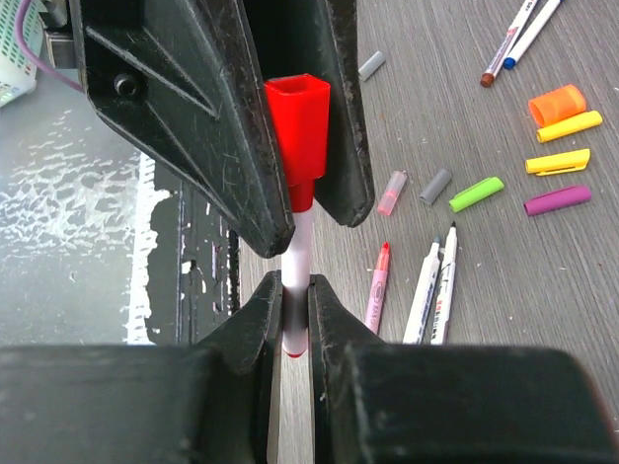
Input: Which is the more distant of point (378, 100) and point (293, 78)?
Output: point (378, 100)
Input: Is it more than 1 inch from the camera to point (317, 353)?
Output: Yes
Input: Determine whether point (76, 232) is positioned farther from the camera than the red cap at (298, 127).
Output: Yes
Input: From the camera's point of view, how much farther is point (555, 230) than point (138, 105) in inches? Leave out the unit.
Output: 6.7
